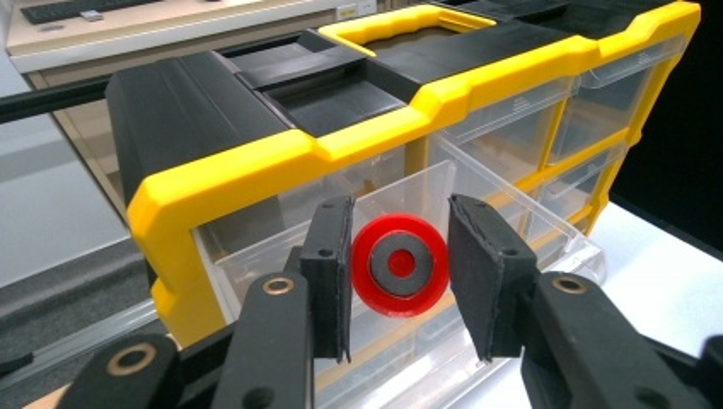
Give a pixel on a red disc, and its distance along the optical axis in m. (Use not visible if it's out of view.) Answer: (398,264), 0.09 m
